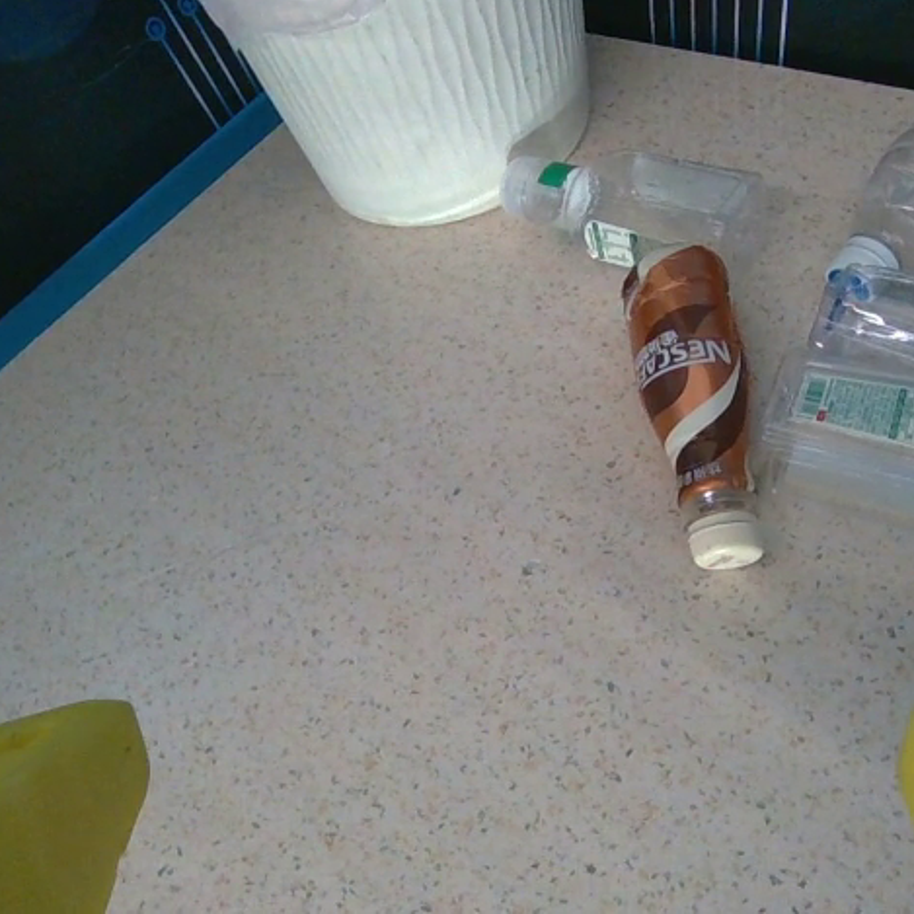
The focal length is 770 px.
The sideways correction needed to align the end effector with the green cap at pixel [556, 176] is 1.1 inches right.
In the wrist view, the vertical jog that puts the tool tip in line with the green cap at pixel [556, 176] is 0.7 inches up.
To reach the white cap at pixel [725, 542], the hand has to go right.
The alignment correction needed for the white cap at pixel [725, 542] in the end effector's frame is 3.7 inches right and 4.4 inches down.
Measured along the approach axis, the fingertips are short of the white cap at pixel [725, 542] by 8.6 inches.
